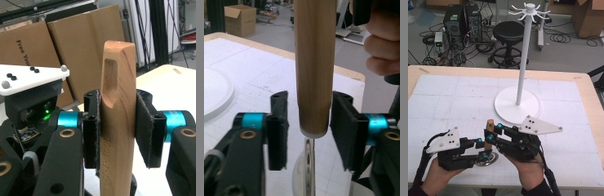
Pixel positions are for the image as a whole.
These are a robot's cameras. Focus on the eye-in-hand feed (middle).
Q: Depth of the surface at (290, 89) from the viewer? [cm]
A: 40.2cm.
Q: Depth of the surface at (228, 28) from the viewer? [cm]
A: 245.1cm.
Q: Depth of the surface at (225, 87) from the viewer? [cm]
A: 34.5cm.
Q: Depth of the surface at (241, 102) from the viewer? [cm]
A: 33.2cm.
